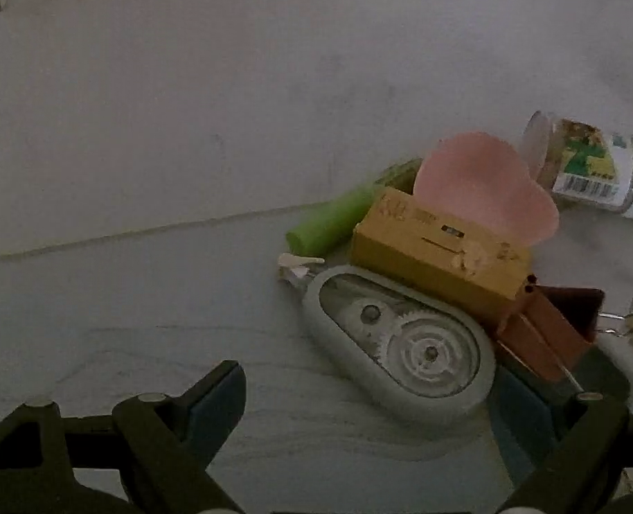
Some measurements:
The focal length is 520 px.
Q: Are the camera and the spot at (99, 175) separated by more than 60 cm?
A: No
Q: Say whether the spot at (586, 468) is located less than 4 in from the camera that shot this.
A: Yes
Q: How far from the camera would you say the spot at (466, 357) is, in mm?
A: 193 mm
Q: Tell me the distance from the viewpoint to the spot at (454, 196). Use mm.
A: 234 mm
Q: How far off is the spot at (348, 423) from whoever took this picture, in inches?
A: 7.5 in
